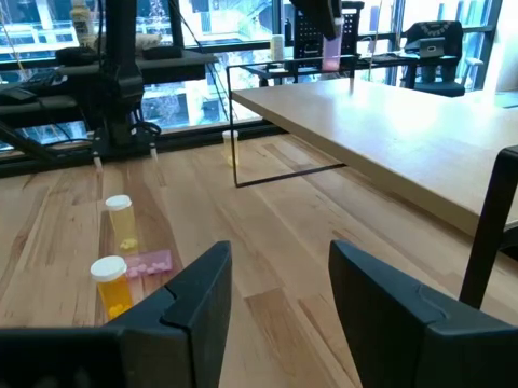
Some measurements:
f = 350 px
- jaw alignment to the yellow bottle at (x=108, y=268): 12 centimeters left, 10 centimeters down
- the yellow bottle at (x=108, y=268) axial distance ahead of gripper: 14 centimeters
